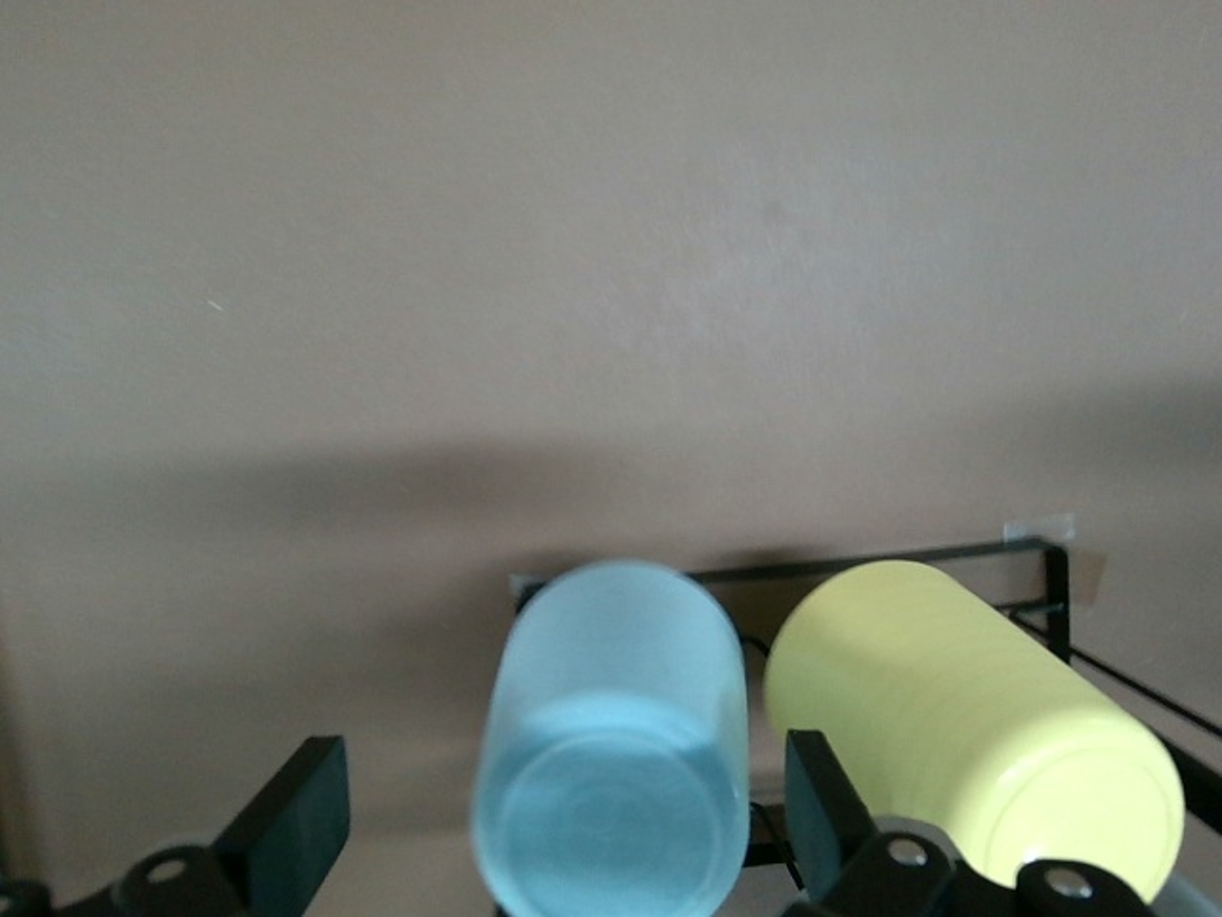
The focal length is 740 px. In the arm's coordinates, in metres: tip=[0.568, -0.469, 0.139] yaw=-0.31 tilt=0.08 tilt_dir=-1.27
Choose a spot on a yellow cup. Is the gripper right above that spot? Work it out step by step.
Yellow cup: at (965, 707)
Going straight down, the gripper lands at: (570, 746)
Error right in the picture ≈ 0.087 m
Error up in the picture ≈ 0.008 m
Picture right, in the arm's axes = (cos(yaw), sin(yaw)) = (cos(-0.31), sin(-0.31)) = (0.952, -0.305)
Picture up, in the arm's axes = (-sin(yaw), cos(yaw)) = (0.305, 0.952)
Move = error right × picture right + error up × picture up = 0.087 × (0.952, -0.305) + 0.008 × (0.305, 0.952) = (0.085, -0.019) m
New position = tip + move = (0.568, -0.469) + (0.085, -0.019) = (0.653, -0.488) m
Distance to move = √(0.085² + (-0.019)²) = 0.087 m
Lined up (within 0.02 m)? 0.087 ≥ 0.02, so no
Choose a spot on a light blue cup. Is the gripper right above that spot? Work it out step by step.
Light blue cup: at (615, 736)
Going straight down, the gripper lands at: (570, 746)
Error right in the picture ≈ 0.009 m
Error up in the picture ≈ 0.007 m
Picture right, in the arm's axes = (cos(yaw), sin(yaw)) = (cos(-0.31), sin(-0.31)) = (0.952, -0.305)
Picture up, in the arm's axes = (-sin(yaw), cos(yaw)) = (0.305, 0.952)
Move = error right × picture right + error up × picture up = 0.009 × (0.952, -0.305) + 0.007 × (0.305, 0.952) = (0.011, 0.004) m
New position = tip + move = (0.568, -0.469) + (0.011, 0.004) = (0.579, -0.465) m
Distance to move = √(0.011² + 0.004²) = 0.012 m
Lined up (within 0.02 m)? 0.012 < 0.02, so yes
